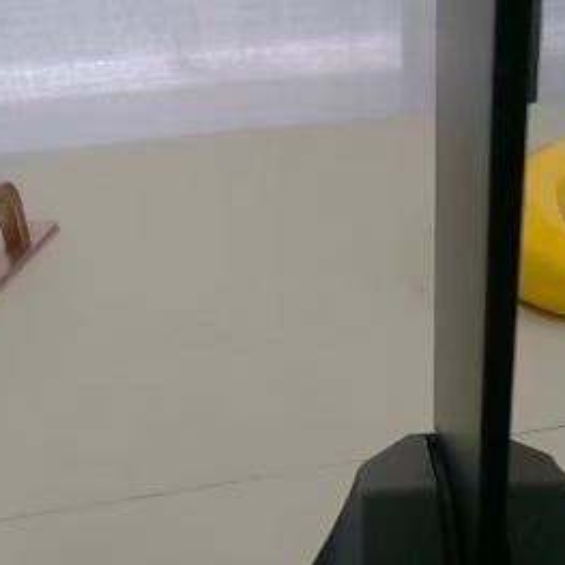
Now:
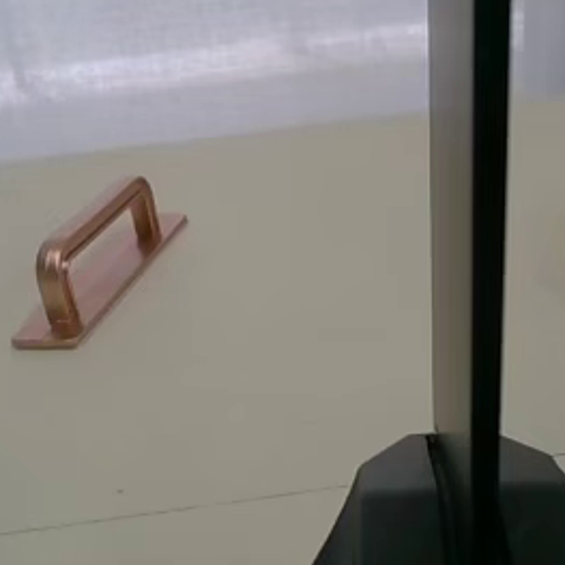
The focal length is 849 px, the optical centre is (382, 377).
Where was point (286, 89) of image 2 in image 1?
[165, 101]
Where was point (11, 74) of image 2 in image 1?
out of view
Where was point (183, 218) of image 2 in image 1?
[54, 225]
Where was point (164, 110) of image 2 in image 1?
[38, 119]
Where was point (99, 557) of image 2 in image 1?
out of view
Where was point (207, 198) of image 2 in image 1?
[80, 206]
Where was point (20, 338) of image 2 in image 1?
out of view
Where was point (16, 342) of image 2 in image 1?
out of view
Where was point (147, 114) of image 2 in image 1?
[19, 123]
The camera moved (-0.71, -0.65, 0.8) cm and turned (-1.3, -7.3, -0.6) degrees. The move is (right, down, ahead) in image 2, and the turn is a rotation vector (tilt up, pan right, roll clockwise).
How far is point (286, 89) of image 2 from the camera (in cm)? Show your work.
Same point in image 1: (165, 101)
Lens distortion: small
Corrected for the turn = (165, 101) rotated by (1.3, 7.3, 0.6) degrees = (279, 85)
Disparity in x = 279 − 286 = -7 px, too small to triangulate
Depth ≈ 69.7 cm
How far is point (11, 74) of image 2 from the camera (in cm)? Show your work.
Same point in image 1: out of view, so can't triangulate
Depth ≈ 66.7 cm
